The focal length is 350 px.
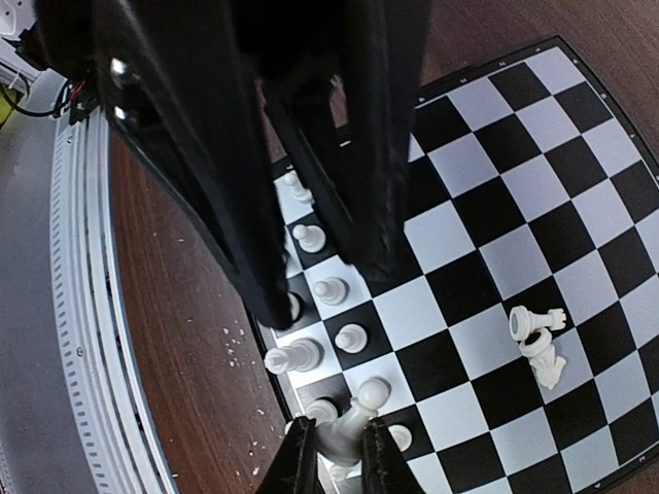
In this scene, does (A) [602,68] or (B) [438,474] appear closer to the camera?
(B) [438,474]

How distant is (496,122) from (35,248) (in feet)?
1.73

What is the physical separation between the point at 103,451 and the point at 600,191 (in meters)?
0.46

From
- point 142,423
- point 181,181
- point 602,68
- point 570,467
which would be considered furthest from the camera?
point 142,423

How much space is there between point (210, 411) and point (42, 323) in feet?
0.91

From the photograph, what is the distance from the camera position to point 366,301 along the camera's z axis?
0.629 ft

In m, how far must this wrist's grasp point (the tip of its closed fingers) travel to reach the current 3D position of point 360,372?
0.10

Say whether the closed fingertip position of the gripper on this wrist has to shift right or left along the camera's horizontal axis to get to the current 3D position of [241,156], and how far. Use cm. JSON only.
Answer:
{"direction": "left", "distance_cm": 1.7}

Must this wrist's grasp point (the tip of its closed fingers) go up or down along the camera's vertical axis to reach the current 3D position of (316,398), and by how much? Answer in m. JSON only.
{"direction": "down", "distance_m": 0.035}

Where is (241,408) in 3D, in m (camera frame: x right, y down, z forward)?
(-0.065, 0.114, 0.220)

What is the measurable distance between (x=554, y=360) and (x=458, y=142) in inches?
5.27

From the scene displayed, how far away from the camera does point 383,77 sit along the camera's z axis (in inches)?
2.58

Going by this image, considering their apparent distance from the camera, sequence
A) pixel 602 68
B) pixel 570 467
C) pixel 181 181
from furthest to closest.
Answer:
pixel 602 68 → pixel 570 467 → pixel 181 181

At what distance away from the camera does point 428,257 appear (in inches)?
7.32

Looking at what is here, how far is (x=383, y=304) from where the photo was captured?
189mm

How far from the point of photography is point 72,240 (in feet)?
1.04

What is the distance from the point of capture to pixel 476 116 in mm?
192

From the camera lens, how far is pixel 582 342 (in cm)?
15.0

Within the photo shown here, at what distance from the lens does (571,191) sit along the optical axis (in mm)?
166

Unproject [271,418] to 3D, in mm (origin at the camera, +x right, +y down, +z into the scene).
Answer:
(-43, 117, 212)

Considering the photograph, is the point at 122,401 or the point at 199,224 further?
the point at 122,401

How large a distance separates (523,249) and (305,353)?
0.13 m

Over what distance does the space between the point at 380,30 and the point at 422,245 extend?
0.458 feet

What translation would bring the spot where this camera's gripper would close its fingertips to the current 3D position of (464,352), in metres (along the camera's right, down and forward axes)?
(0.067, 0.002, 0.078)

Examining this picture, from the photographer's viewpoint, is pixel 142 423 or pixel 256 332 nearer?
pixel 256 332

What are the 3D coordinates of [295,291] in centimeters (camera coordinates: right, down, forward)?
(-2.4, 2.8, 20.7)

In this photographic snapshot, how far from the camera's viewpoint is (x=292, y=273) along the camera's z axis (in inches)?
8.23
